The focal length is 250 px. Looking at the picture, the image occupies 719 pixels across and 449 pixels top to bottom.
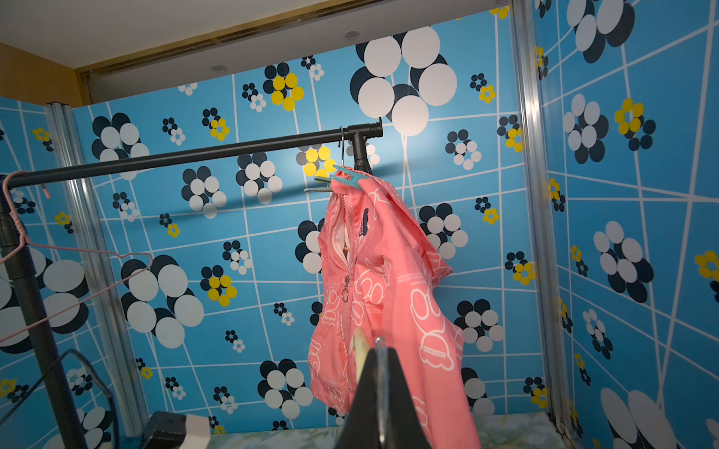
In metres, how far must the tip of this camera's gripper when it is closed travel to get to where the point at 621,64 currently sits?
0.502

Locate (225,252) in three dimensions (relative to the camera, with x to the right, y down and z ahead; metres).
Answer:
(-0.426, 0.087, 0.718)

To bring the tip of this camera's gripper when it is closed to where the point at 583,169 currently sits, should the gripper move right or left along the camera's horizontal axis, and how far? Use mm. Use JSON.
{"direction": "right", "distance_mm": 384}

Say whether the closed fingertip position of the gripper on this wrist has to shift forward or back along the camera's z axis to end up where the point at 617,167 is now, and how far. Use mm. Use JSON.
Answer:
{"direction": "forward", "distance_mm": 293}

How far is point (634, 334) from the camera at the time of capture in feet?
1.321

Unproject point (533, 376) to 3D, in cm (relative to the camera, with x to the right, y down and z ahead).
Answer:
(42.5, 39.1, 66.9)

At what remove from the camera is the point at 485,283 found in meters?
0.654

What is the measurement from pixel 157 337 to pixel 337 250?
73.8cm

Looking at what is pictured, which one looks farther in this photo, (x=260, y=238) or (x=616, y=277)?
(x=260, y=238)

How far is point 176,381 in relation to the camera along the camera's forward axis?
78.0 centimetres

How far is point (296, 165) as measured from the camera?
671mm

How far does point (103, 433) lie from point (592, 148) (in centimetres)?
134.7

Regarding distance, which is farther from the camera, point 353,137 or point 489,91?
point 489,91

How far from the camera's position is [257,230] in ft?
2.301

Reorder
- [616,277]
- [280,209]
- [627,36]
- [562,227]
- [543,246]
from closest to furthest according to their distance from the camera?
[627,36] → [616,277] → [562,227] → [543,246] → [280,209]

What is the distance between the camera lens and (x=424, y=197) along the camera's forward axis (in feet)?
2.117

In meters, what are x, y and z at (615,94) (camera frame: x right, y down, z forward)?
(0.358, -0.174, 0.371)

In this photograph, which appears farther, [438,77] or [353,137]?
[438,77]

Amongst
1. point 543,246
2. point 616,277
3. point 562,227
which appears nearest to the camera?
point 616,277

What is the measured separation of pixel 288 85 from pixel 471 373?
34.30 inches

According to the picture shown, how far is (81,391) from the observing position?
0.675 m

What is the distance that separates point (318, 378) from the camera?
1.566ft

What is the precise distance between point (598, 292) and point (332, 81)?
0.717 m

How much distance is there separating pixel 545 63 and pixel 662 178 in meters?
0.325

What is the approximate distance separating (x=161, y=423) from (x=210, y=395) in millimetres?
736

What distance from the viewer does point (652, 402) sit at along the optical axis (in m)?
0.389

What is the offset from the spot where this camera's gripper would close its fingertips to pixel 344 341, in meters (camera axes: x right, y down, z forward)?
(-0.049, 0.143, 0.334)
